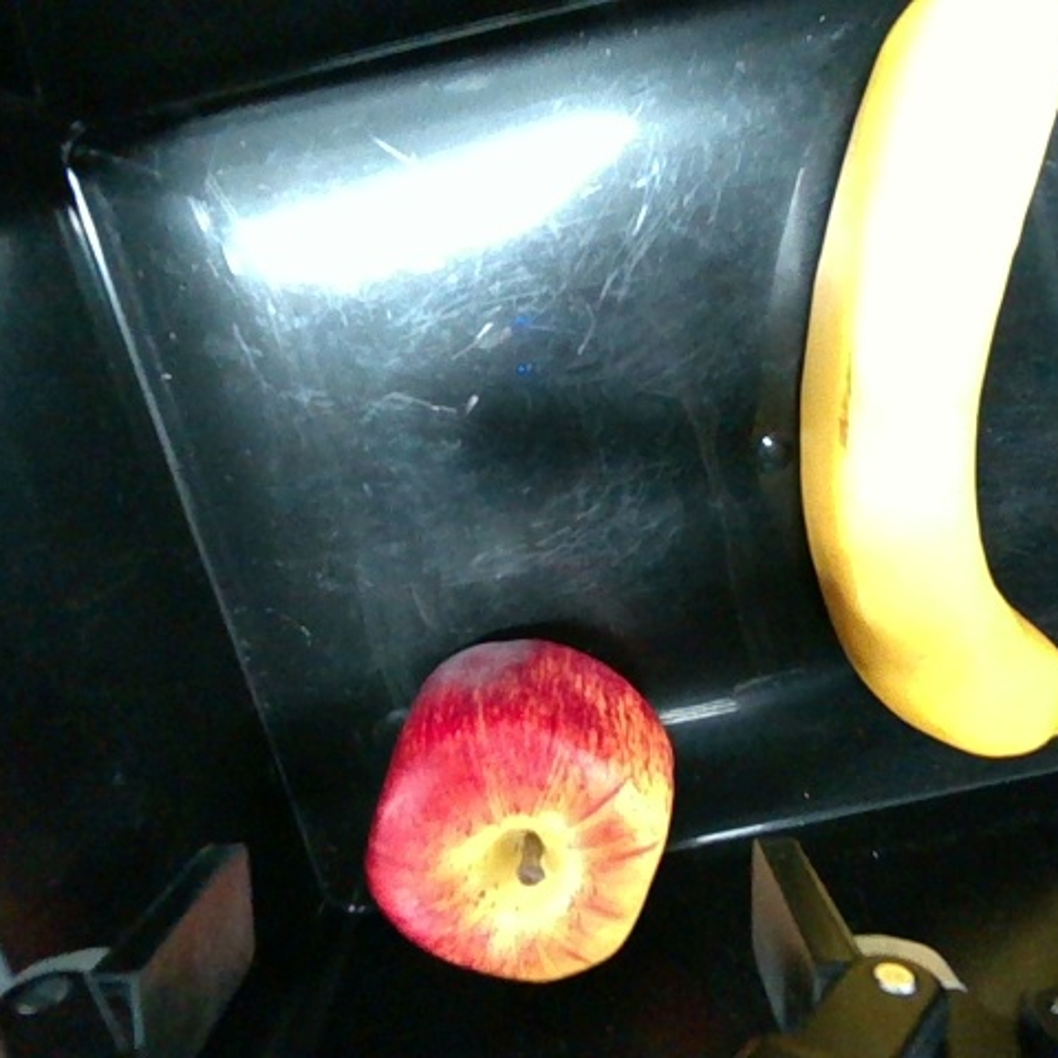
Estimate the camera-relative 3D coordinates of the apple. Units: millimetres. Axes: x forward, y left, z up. (176, 8, -59)
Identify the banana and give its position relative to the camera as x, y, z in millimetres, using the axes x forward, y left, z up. (168, -78, 81)
